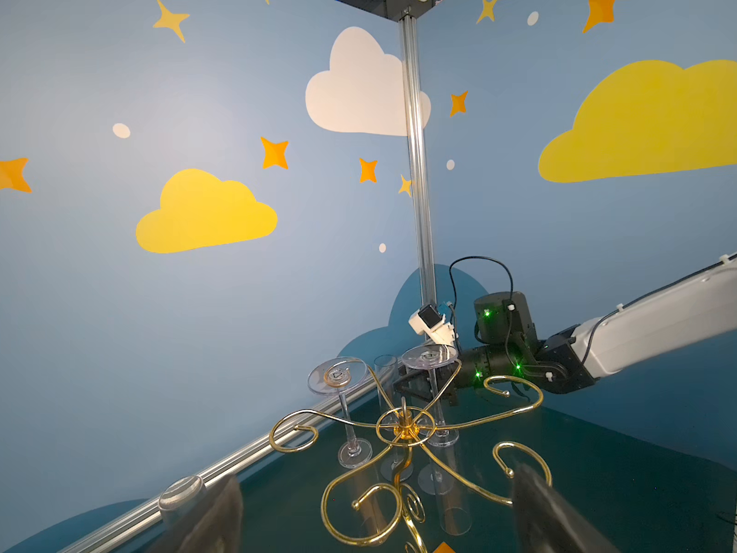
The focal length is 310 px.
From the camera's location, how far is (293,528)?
53.4 centimetres

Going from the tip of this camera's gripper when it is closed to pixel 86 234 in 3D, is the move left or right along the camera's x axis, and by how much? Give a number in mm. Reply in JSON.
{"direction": "left", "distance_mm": 429}

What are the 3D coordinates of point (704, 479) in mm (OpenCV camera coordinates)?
(605, 339, 515)

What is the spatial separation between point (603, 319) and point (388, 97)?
2.399ft

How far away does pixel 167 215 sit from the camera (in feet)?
1.818

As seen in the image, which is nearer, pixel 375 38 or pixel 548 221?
pixel 548 221

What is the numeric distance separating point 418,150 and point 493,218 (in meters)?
0.285

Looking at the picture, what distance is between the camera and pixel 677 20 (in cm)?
52.6

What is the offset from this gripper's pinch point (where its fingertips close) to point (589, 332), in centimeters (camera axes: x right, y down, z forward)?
(26.5, 0.5, 27.4)

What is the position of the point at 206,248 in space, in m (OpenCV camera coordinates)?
(-0.305, -0.045, 0.595)

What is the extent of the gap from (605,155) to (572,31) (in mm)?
226

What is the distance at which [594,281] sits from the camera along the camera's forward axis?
2.204 feet

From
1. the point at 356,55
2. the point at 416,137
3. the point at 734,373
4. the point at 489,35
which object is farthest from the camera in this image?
the point at 416,137

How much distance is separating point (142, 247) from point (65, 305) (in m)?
0.129

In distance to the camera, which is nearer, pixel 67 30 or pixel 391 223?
pixel 67 30

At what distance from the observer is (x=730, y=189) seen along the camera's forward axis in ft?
1.670

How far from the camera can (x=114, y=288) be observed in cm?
51.0

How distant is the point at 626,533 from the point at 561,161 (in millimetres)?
645

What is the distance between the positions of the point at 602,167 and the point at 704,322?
427mm

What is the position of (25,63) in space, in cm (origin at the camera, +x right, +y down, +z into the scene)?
(-45.2, -26.1, 44.8)

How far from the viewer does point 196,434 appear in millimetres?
599

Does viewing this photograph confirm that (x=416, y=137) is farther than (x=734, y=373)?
Yes

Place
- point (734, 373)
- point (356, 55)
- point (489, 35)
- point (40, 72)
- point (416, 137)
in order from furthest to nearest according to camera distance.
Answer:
1. point (416, 137)
2. point (356, 55)
3. point (489, 35)
4. point (734, 373)
5. point (40, 72)

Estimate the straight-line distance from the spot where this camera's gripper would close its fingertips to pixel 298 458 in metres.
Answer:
0.716

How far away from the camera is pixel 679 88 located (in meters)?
0.535

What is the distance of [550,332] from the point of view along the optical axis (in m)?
0.763

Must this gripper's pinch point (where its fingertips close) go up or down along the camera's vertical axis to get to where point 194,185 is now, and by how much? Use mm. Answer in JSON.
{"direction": "up", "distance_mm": 209}
